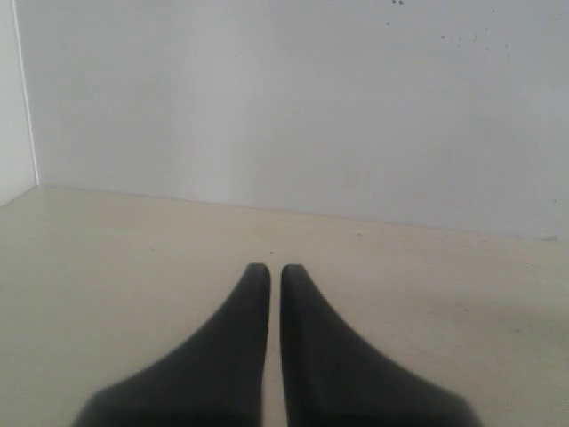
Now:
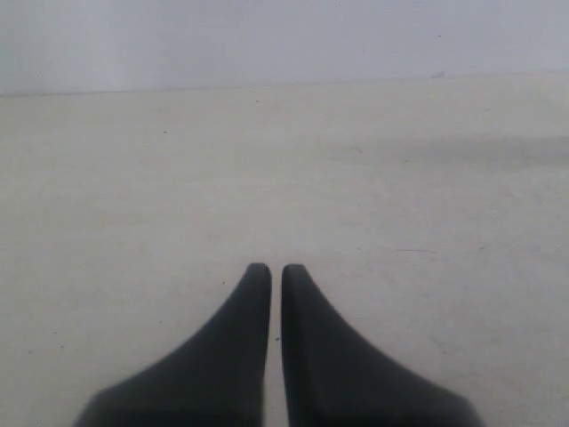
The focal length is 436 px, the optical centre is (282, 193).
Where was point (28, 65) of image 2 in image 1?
[172, 175]
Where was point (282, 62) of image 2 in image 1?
[393, 203]
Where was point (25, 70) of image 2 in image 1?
[169, 179]
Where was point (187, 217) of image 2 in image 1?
hidden
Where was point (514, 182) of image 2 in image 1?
out of view
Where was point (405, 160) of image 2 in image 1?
[522, 331]
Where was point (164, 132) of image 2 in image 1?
[276, 253]
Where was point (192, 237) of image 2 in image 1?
hidden
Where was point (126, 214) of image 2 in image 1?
hidden
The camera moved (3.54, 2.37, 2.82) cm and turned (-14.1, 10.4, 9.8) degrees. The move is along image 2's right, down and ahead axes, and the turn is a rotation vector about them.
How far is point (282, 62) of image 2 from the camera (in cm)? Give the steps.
Match in image 1: (393, 203)
Lens distortion: small
With the camera's turn undone = (393, 203) rotated by (14.1, -10.4, -9.8) degrees = (304, 83)
Parallax in x = 304 - 282 = 22 px
Pixels from centre = 304 - 282 = 22 px
Depth = (focal length × move right - pixels from centre × move ahead) / parallax = (436 × 3.54 - 22 × 2.82) / 22 = (1543.44 - 62.04) / 22 = 1481.4 / 22 = 67.3 cm
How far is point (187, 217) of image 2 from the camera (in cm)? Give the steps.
Match in image 1: hidden, so can't triangulate
Depth ≈ 42.5 cm
